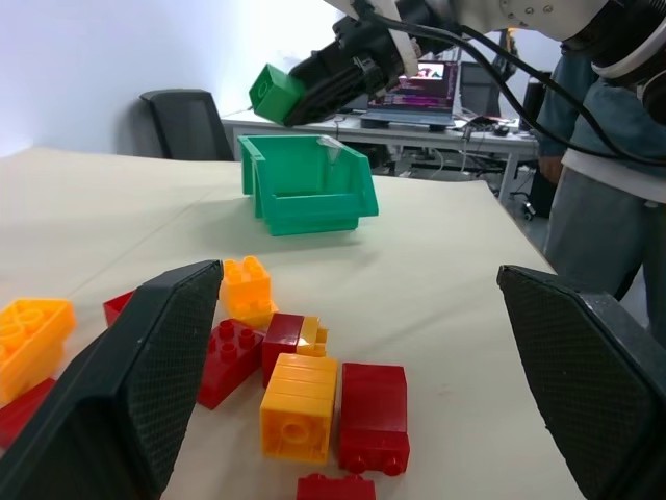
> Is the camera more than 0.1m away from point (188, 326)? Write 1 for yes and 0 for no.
0
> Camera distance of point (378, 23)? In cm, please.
27.1
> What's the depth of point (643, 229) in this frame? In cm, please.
85.8
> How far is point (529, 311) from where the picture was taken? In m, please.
0.088
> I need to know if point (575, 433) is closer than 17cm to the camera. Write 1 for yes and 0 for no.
1
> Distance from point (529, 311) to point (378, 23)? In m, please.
0.248
